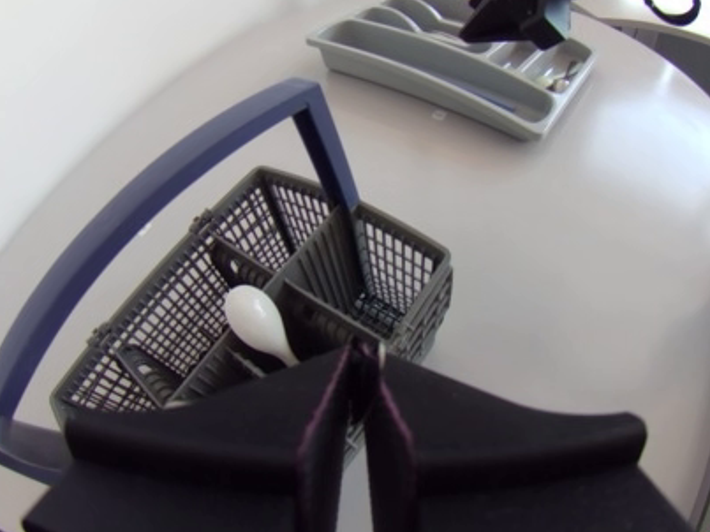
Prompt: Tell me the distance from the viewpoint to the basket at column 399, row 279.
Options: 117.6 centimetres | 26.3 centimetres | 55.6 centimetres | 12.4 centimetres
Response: 26.3 centimetres

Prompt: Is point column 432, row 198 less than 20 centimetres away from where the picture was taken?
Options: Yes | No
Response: No

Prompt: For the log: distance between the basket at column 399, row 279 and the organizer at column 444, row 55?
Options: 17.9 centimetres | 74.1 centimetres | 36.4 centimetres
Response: 36.4 centimetres

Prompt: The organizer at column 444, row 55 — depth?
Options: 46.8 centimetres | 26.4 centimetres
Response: 46.8 centimetres

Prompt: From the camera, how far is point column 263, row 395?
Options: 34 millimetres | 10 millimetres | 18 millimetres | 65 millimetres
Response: 65 millimetres

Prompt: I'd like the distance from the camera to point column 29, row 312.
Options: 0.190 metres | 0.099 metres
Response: 0.099 metres

